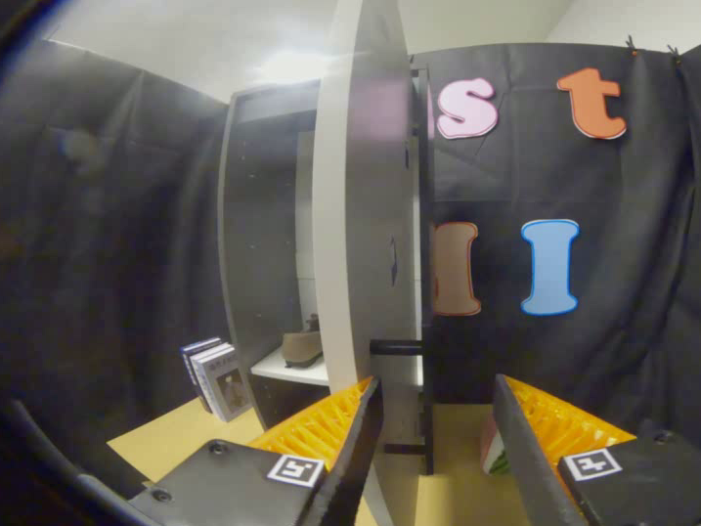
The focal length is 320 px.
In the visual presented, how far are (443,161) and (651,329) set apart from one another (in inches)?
35.06

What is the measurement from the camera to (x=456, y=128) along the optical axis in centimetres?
88.8

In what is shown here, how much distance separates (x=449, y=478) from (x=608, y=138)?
1.126m

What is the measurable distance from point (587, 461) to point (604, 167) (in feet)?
3.115

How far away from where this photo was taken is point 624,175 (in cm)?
61.9

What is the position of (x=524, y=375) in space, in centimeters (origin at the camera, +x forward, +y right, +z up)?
(86.3, 53.4, -43.2)

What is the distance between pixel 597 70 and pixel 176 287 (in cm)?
160.8

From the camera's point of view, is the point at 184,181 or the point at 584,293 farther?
the point at 184,181

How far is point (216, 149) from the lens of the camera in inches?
43.97

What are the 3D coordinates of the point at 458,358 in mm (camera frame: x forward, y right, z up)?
(983, 342, -371)

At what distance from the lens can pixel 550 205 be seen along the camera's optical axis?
76.2 centimetres

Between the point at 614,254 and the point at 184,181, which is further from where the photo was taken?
the point at 184,181

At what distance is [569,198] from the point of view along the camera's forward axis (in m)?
0.728

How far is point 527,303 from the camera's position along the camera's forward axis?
837 millimetres

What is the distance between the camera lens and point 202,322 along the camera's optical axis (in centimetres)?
109.4

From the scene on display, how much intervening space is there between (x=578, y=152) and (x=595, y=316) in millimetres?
568

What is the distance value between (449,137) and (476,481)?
1.101 meters

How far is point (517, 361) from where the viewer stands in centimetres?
87.2

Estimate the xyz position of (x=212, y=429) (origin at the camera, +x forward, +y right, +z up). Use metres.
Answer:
(0.796, -0.474, -0.570)

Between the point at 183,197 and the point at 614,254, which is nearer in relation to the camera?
the point at 614,254

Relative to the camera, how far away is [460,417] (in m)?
0.784
